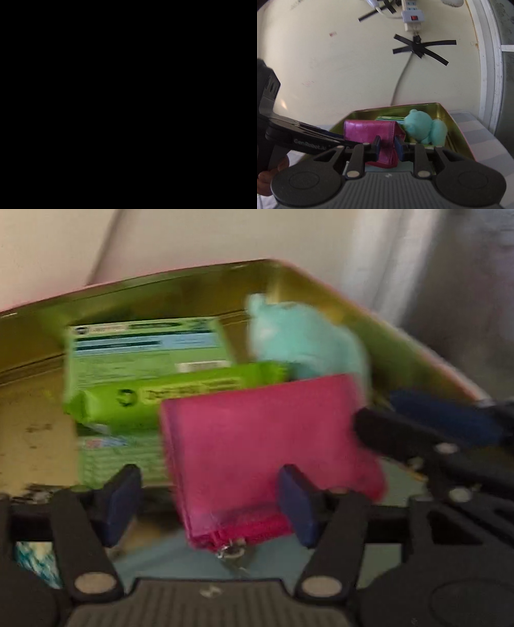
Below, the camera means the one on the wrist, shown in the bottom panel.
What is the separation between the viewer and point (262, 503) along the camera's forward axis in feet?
0.506

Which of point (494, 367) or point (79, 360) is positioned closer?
point (79, 360)

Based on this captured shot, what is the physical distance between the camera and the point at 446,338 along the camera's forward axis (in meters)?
0.496

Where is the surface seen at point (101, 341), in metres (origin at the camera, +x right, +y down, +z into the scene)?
(-0.109, -0.053, 0.251)

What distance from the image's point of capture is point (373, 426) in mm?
158

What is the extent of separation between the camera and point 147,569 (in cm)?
14.5

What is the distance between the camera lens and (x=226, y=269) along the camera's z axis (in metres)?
0.317

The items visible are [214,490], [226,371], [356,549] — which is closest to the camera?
[356,549]

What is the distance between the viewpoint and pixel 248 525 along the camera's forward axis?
0.492 feet

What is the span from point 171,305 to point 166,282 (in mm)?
22

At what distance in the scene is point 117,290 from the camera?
0.886ft

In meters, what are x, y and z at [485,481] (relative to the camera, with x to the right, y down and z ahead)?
(0.076, 0.022, 0.109)

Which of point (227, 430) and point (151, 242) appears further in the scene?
point (151, 242)

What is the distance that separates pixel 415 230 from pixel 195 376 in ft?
1.400

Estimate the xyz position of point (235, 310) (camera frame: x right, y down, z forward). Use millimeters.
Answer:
(-19, -101, 353)

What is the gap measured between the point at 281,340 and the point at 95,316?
0.156 metres

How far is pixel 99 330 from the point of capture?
26.2cm

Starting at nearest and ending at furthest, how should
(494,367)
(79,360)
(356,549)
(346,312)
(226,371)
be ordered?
(356,549) → (226,371) → (79,360) → (346,312) → (494,367)

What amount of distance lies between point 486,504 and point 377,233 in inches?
18.27

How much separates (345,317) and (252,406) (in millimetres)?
171

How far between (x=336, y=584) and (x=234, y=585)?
19 mm

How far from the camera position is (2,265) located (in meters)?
0.240

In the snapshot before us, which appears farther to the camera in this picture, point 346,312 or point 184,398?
point 346,312
